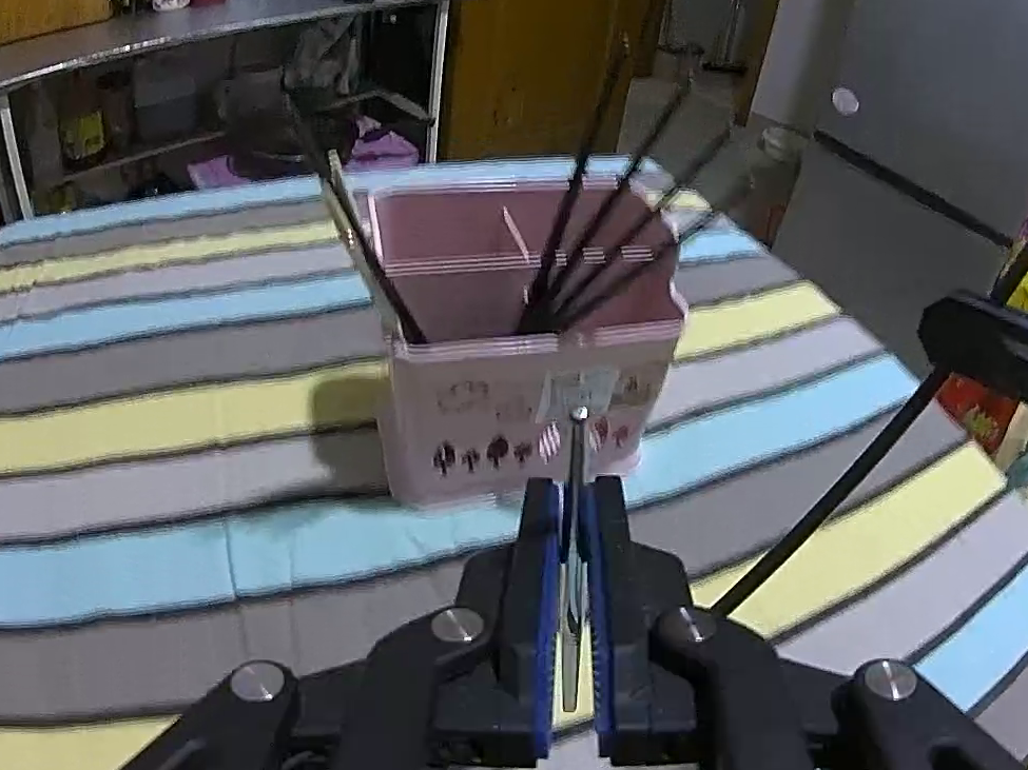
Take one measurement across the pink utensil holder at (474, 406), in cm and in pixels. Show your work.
Actual size ≈ 13.6 cm
Edges: (388, 348), (681, 331)
Apparent size = √((681 − 388)² + (348 − 331)²) = 293 px
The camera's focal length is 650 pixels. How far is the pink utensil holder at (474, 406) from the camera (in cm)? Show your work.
Distance = focal length × actual size / apparent size = 650 × 13.6 / 293 = 30.2 cm
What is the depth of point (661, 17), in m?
3.35
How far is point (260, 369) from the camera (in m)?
0.38
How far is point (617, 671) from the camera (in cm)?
7.2
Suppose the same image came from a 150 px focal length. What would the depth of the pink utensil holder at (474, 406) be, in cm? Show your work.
Distance = focal length × actual size / apparent size = 150 × 13.6 / 293 = 7.0 cm
